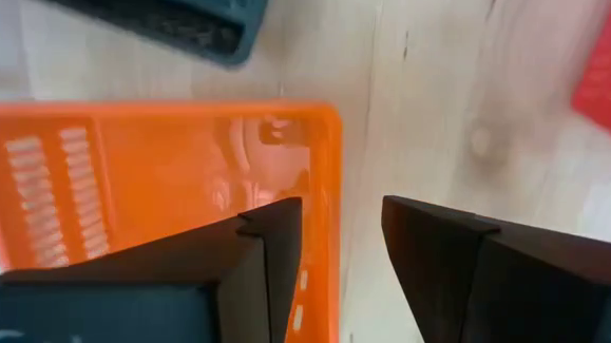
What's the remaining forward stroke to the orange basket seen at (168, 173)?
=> 0.068 metres along the approach axis.
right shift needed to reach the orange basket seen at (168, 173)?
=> No.
